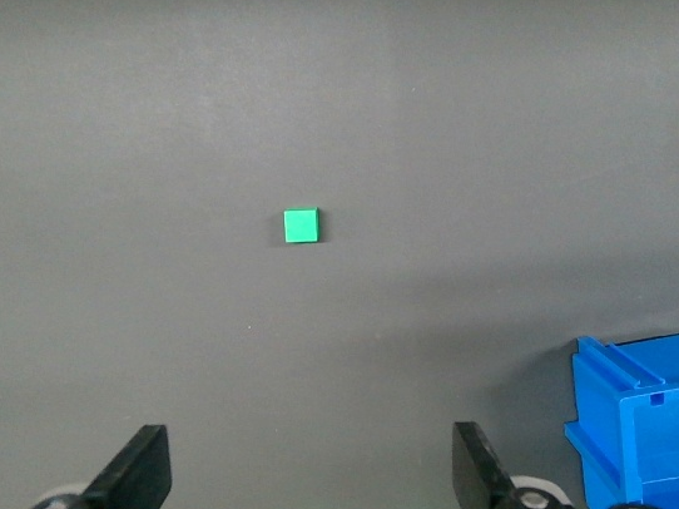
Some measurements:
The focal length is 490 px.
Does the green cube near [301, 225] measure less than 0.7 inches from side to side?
No.
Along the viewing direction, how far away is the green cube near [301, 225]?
21.4 inches.
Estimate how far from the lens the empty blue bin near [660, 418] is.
24.4 inches.
